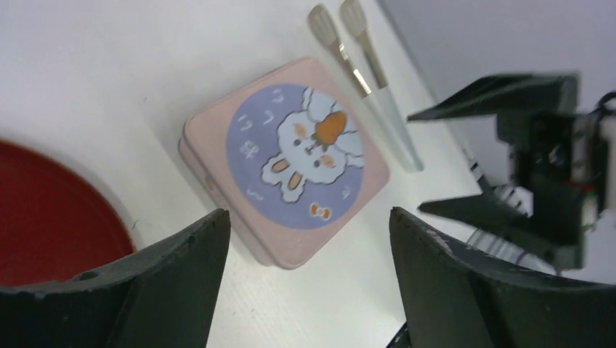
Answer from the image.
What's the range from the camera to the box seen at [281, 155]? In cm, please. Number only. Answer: 33
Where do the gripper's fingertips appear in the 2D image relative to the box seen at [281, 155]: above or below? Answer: below
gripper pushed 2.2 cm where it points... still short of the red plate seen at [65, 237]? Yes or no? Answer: yes
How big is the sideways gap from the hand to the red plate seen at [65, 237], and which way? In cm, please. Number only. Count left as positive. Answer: +22
